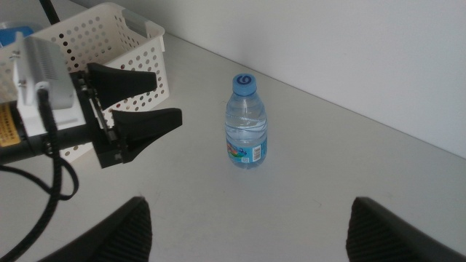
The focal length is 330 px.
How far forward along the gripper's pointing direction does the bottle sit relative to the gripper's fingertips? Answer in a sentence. Measured along the approach axis, the fingertips are short of the bottle by 34.1 cm.
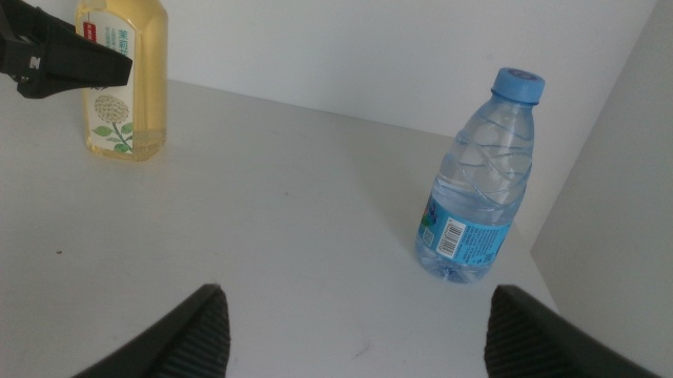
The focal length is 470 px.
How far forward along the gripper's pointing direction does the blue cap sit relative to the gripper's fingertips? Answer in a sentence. Measured along the approach axis, the fingertips are short of the blue cap by 21.9 cm.
